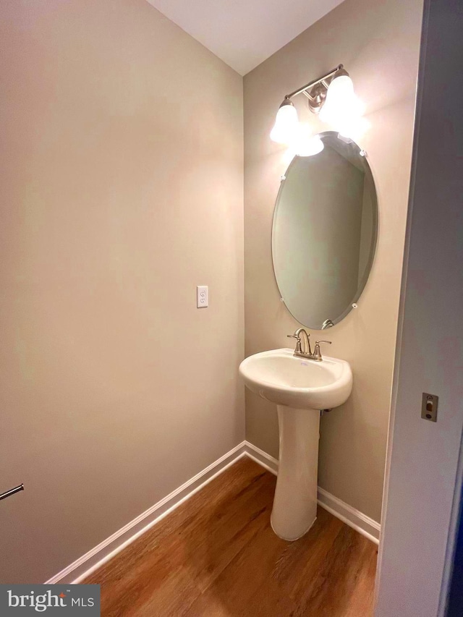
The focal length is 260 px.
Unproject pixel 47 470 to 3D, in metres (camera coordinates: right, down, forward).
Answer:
(-0.71, 0.63, 1.00)

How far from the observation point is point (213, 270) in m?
1.52

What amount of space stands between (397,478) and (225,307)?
1.16 meters

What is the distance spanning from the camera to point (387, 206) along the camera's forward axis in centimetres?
110

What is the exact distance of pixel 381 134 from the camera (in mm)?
1087

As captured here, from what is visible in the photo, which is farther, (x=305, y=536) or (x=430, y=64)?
(x=305, y=536)

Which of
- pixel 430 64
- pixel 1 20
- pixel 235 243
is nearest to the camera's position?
pixel 430 64

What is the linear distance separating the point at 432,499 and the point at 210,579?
1041 millimetres

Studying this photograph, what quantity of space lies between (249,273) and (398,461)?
1.24 meters

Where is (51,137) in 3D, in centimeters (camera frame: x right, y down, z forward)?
(-64, -61, 92)

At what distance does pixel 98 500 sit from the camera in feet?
3.77

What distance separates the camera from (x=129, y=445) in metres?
1.24

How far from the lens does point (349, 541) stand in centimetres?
127

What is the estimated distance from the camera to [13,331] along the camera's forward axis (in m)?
0.89

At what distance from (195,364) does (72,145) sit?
114cm

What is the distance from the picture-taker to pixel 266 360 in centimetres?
144

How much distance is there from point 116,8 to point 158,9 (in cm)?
21

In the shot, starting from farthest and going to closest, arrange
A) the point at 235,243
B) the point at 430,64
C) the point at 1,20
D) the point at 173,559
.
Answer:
1. the point at 235,243
2. the point at 173,559
3. the point at 1,20
4. the point at 430,64

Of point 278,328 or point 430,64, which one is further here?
point 278,328

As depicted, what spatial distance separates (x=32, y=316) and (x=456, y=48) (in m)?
1.34

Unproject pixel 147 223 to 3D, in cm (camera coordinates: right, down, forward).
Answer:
(-39, -40, 120)

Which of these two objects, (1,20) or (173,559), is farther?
(173,559)

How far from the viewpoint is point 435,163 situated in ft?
1.77
